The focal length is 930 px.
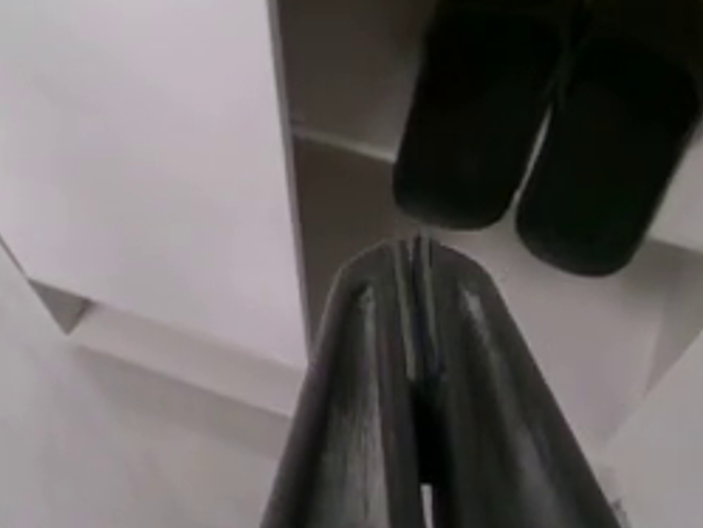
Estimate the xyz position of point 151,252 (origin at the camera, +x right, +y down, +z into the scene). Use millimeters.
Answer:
(-166, -8, 757)

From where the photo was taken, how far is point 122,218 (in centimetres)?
72.4

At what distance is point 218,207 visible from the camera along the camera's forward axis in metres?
0.658

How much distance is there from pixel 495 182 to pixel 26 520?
1.993 ft

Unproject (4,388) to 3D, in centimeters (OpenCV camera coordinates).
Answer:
(-36.4, 13.1, 95.2)

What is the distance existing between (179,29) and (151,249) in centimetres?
28.3

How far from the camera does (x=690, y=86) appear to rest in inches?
22.93

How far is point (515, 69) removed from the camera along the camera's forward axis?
61.2 cm

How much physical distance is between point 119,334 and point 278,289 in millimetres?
316

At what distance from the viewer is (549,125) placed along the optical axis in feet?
1.962

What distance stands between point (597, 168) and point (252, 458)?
1.601ft

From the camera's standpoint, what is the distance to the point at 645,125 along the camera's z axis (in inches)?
23.08

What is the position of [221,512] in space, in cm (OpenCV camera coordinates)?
(-12.9, 24.4, 88.8)

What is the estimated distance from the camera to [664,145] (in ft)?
1.914

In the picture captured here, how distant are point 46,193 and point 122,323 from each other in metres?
0.278

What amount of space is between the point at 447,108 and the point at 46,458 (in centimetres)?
57.2

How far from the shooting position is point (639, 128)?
586 millimetres

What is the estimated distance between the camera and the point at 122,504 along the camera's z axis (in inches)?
35.58
